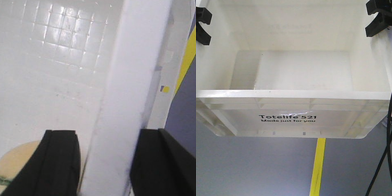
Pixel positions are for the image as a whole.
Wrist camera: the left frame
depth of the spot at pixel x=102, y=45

about 38.5 centimeters

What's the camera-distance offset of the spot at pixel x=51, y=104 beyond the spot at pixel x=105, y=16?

about 6.5 centimeters

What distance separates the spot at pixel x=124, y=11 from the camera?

about 9.3 centimeters

